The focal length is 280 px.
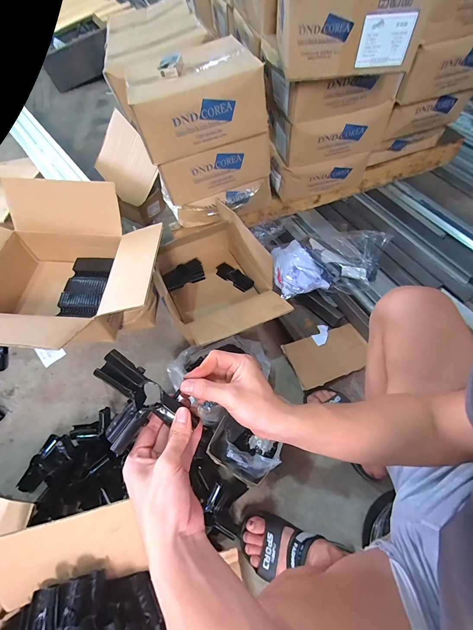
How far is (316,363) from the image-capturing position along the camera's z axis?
803mm

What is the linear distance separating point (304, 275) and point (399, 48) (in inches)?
21.03

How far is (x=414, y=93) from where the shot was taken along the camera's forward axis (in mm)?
791

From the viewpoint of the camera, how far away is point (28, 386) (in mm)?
845

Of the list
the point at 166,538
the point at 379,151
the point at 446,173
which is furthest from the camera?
the point at 446,173

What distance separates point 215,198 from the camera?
2.774 feet

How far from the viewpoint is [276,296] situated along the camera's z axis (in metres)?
0.772

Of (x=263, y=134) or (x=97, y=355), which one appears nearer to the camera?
(x=263, y=134)

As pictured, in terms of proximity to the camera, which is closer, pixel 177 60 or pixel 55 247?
pixel 177 60

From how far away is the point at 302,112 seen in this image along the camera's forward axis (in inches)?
29.32

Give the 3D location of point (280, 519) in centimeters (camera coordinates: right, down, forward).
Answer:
(10.1, 47.0, 64.9)

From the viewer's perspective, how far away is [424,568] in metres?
0.382

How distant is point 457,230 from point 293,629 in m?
1.195

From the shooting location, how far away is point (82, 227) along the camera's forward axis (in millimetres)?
782

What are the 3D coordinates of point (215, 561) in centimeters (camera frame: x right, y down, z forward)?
(-1.9, 22.8, 26.2)

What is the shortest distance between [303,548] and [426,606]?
25.4cm

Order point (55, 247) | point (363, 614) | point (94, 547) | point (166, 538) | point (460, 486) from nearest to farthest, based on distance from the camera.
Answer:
point (166, 538), point (363, 614), point (460, 486), point (94, 547), point (55, 247)

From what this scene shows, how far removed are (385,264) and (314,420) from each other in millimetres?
796

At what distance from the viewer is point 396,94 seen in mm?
763

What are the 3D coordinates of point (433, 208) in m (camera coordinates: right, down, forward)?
(0.745, -0.402, 1.067)

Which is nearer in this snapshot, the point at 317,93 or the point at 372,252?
the point at 317,93

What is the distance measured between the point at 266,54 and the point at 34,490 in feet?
4.122

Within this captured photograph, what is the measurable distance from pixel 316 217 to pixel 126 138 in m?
0.765
